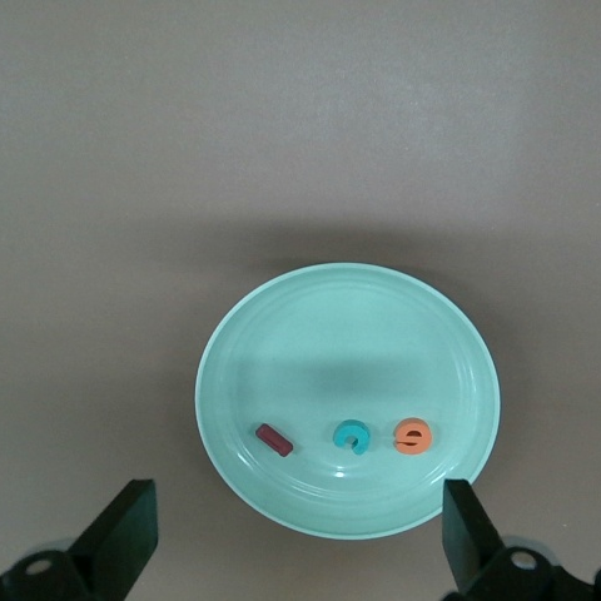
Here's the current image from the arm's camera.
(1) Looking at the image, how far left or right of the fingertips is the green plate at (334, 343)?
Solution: 0.012 m to the right.
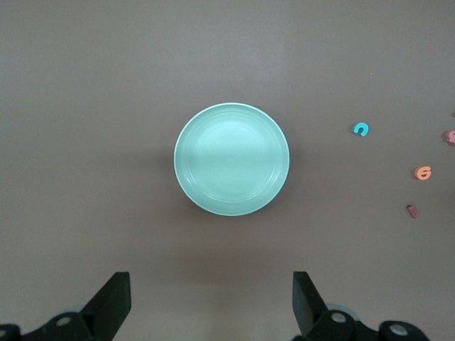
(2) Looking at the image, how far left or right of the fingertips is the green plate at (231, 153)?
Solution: 0.013 m to the right.
